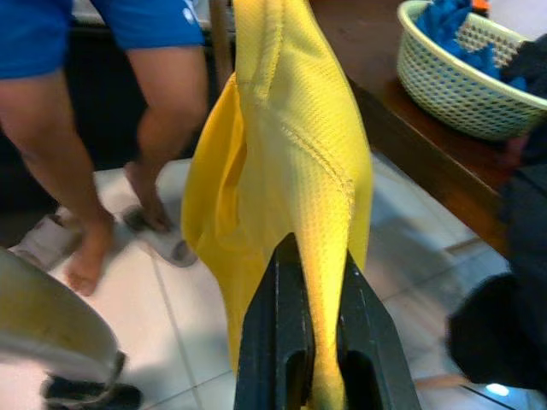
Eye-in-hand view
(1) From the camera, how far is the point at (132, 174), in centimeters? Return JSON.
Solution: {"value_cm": 83.4}
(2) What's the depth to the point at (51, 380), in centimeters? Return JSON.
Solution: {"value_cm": 45.9}
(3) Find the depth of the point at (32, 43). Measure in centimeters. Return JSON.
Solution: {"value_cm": 49.6}
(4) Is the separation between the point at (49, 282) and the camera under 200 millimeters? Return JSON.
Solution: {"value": false}
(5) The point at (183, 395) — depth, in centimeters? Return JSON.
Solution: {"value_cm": 76.8}
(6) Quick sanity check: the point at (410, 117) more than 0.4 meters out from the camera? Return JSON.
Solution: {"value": true}
